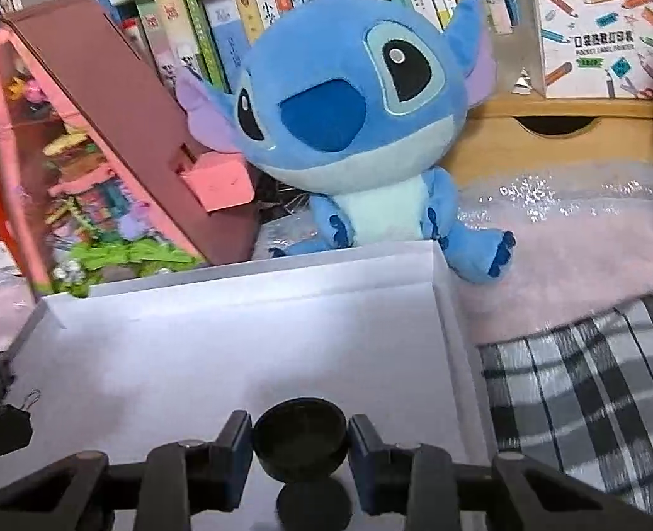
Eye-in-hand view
In this photo, of the surface at (475, 405) and the surface at (148, 408), the one closer to the camera is the surface at (475, 405).
In the depth comparison of the surface at (287, 317) and the surface at (512, 75), the closer one is the surface at (287, 317).
Measured from the camera, the surface at (621, 10) is 282 millimetres away.
From the look of it, the surface at (261, 207) is 401 millimetres from the camera.
The camera is separated from the surface at (387, 141) by 249 millimetres.
